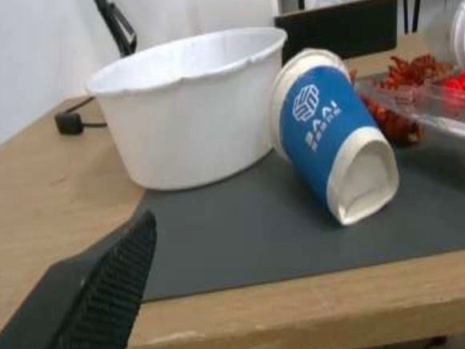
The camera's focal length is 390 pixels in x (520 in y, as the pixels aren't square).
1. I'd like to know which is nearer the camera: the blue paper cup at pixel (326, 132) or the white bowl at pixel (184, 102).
the blue paper cup
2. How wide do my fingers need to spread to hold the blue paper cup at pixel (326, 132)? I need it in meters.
0.076 meters
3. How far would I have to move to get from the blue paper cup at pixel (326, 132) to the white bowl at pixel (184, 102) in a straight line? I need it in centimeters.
13.3 centimeters
